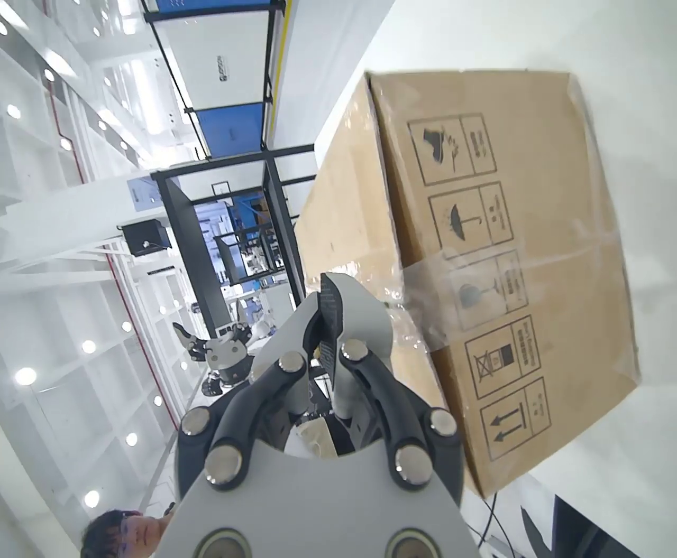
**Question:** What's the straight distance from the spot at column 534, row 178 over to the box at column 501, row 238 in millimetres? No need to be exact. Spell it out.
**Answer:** Forty-seven millimetres.

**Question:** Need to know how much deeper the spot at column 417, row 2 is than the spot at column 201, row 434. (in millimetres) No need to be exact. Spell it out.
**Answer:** One hundred ninety-six millimetres.

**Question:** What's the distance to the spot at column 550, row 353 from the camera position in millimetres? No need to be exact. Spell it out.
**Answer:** One hundred sixty-one millimetres.

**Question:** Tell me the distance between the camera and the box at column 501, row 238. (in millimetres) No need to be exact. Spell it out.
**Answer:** One hundred forty-seven millimetres.

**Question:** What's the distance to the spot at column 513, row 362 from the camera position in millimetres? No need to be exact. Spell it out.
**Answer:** One hundred fifty-four millimetres.

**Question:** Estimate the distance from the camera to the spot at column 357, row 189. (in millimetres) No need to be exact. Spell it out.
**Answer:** One hundred sixty-seven millimetres.

